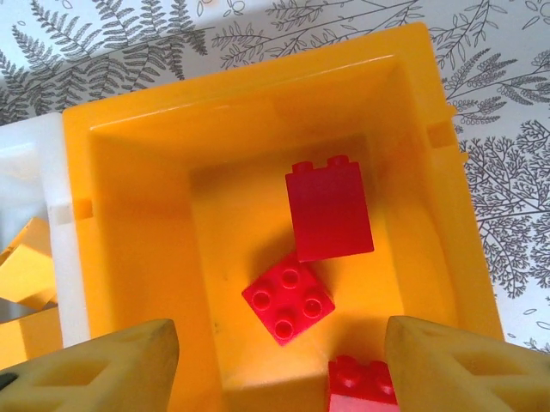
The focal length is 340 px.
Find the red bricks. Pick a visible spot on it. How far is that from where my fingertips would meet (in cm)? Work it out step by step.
Where the fingertips would meet: pixel (281, 333), depth ~ 9.3 cm
Red bricks: pixel (289, 302), depth ~ 15.1 cm
Forward = object depth - fingertip depth = 15.1 - 9.3 = 5.8 cm
Right of the fingertips ~ 0.4 cm
Down from the fingertips ~ 0.8 cm
Distance = sqrt(forward**2 + right**2 + down**2) = sqrt(5.8**2 + 0.4**2 + 0.8**2) = 5.9 cm
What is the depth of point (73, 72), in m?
0.200
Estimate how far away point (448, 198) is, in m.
0.094
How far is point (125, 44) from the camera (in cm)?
19.6
